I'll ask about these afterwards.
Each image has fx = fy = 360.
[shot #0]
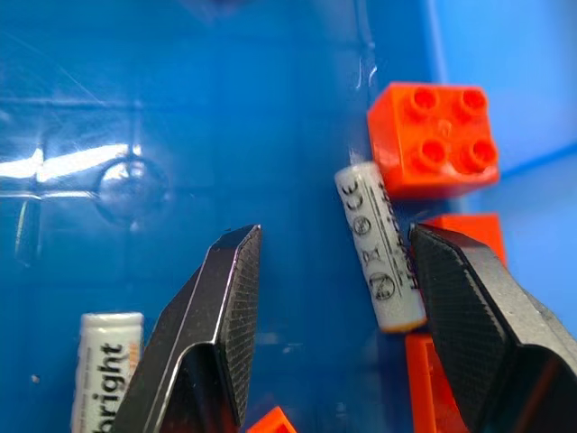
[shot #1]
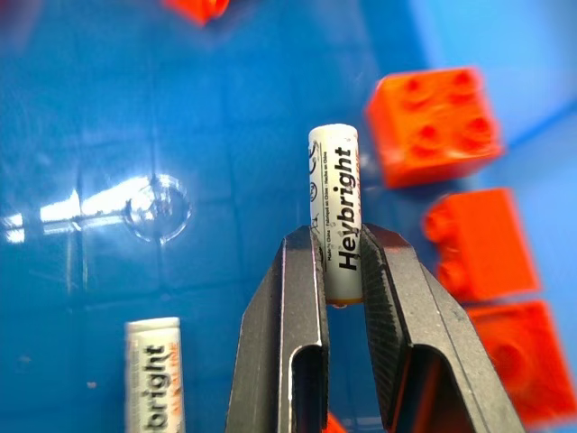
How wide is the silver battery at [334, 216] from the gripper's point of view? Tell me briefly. About 0.013 metres.
